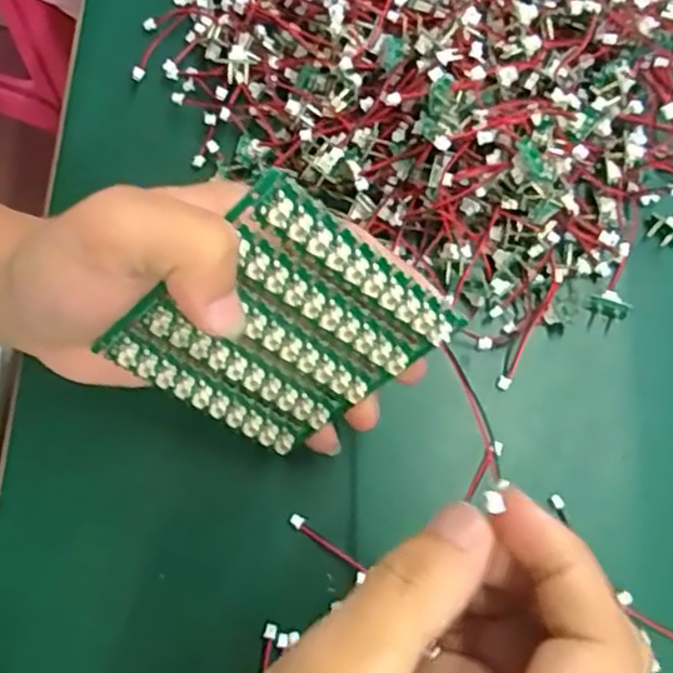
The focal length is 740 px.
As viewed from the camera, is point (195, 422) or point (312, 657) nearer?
point (312, 657)

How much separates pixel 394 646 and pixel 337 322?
0.094 metres

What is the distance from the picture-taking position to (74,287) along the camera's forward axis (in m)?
0.198

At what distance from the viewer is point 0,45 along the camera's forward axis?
1.137 m

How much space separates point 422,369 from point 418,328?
0.082 feet

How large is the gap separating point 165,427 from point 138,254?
127mm

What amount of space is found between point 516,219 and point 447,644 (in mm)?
169

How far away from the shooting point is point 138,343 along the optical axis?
0.759 ft

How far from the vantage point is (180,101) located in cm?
32.1

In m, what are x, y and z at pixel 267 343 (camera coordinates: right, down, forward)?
(-0.022, 0.002, 0.231)

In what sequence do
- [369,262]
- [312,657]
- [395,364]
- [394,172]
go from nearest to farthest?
[312,657] < [369,262] < [395,364] < [394,172]

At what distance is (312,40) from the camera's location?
0.311 metres

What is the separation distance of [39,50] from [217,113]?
67.5cm

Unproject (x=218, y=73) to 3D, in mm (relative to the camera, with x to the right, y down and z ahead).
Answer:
(-53, -117, 322)

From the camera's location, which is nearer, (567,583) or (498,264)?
(567,583)

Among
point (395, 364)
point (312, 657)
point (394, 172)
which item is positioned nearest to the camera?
point (312, 657)

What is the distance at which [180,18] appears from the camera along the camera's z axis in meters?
0.332

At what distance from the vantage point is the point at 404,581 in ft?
0.584

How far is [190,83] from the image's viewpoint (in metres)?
0.327

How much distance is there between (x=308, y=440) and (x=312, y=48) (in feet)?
0.544

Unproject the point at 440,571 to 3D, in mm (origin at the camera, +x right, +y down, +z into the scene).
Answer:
(25, 56, 181)

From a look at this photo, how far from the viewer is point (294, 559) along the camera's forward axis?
0.950ft

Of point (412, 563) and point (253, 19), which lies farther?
point (253, 19)
